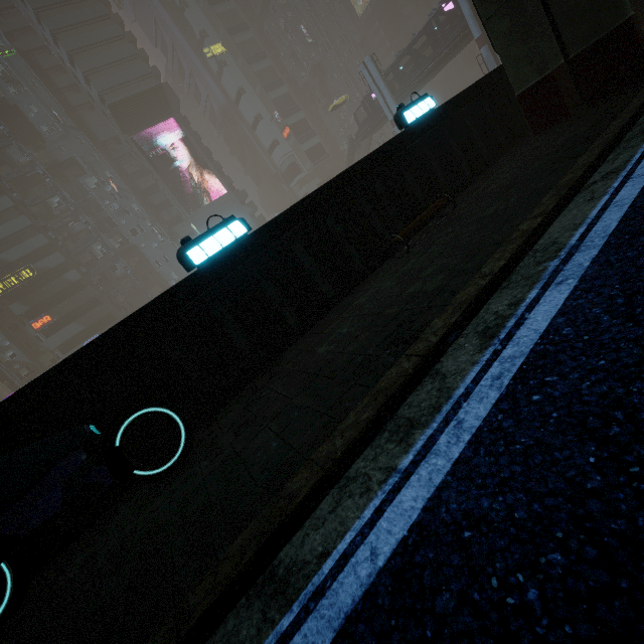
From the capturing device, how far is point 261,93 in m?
68.6

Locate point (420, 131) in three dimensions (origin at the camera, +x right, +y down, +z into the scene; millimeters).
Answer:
(2307, -4483, 7570)

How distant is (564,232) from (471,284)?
3.11 feet

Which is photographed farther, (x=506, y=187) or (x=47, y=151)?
(x=47, y=151)

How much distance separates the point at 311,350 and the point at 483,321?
8.81 feet

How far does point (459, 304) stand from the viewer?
3.18 m

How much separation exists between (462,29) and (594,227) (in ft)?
150

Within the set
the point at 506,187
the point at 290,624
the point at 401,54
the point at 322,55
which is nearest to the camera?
the point at 290,624

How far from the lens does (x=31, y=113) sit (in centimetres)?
4709

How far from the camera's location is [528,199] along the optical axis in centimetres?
456

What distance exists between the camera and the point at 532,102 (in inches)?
310

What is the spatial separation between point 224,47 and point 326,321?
86455 millimetres

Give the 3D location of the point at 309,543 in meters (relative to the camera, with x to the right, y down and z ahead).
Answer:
(-0.07, 1.31, 1.90)

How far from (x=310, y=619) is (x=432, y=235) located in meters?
6.03

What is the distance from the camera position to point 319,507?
2.13 meters

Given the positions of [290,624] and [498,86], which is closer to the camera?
[290,624]

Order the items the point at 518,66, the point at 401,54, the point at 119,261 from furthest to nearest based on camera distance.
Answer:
the point at 119,261
the point at 401,54
the point at 518,66

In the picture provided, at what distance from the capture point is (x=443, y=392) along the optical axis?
228 centimetres

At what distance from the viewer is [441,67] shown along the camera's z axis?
4134 centimetres

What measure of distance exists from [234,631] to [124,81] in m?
67.2

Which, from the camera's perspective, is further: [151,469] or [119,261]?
[119,261]

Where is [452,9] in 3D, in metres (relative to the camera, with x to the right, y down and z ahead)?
(15.44, -37.02, 38.16)

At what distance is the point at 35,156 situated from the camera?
47250 mm
